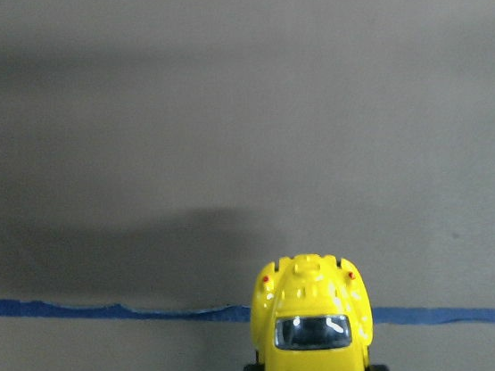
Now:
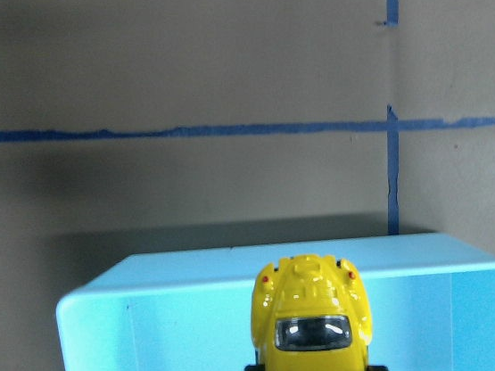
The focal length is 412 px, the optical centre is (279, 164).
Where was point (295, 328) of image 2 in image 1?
moved
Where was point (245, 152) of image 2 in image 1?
hidden
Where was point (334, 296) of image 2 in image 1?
moved
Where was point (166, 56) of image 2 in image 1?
[218, 196]
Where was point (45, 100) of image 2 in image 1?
[33, 253]
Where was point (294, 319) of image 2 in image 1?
moved
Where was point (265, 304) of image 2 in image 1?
moved
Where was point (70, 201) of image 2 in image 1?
out of view
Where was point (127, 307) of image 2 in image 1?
out of view
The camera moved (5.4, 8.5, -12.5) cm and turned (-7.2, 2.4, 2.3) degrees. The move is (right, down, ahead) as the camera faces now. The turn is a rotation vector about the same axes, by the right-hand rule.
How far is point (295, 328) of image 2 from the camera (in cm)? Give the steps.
Match in image 1: it moved, so can't triangulate
Depth ≈ 15.0 cm
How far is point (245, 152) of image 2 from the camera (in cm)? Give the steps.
Match in image 1: hidden, so can't triangulate
Depth ≈ 37.3 cm
